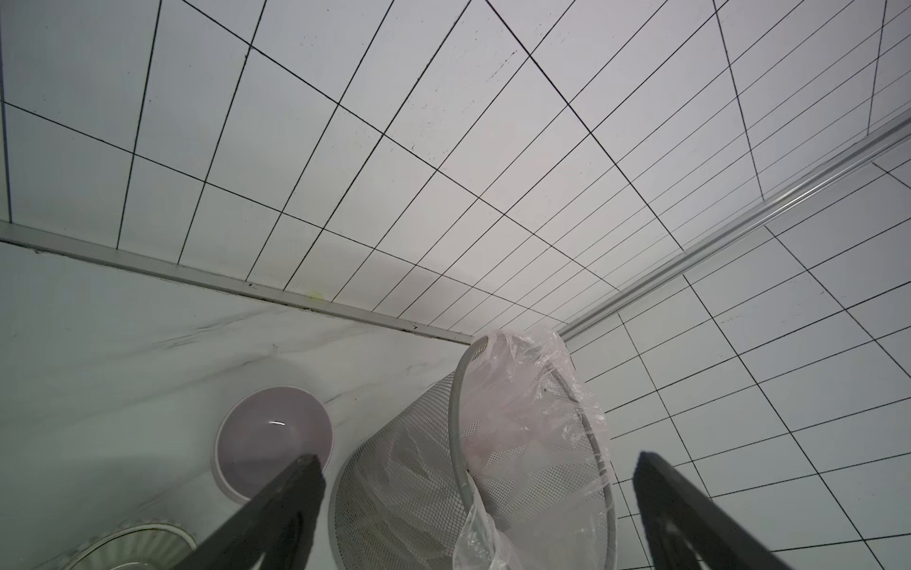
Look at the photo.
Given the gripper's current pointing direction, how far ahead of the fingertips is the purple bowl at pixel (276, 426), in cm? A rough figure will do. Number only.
21
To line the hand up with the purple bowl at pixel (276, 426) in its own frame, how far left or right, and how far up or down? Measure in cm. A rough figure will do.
left by 24 and down by 23
